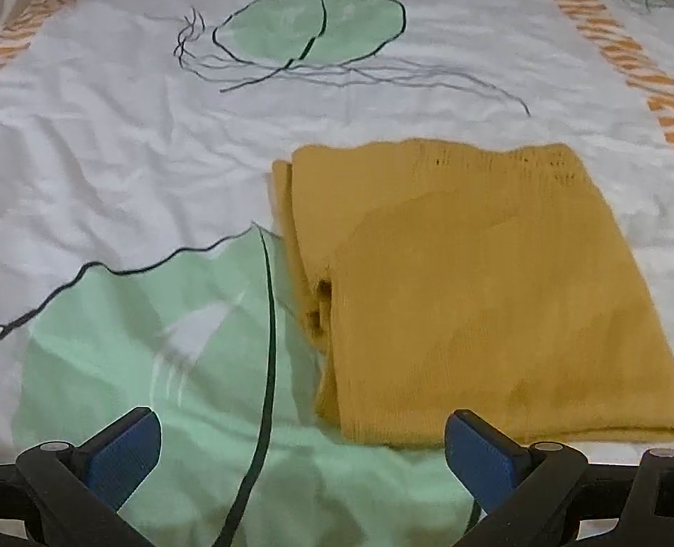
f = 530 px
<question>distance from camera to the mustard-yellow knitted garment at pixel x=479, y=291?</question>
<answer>approx. 27.3 centimeters</answer>
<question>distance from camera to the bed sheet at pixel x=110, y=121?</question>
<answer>approx. 40.1 centimeters</answer>
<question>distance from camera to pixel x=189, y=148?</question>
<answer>approx. 38.0 centimeters</answer>
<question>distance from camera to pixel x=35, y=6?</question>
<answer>approx. 63.0 centimeters</answer>
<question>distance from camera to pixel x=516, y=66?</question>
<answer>approx. 49.9 centimeters</answer>
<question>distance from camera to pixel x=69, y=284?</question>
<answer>approx. 26.2 centimeters</answer>
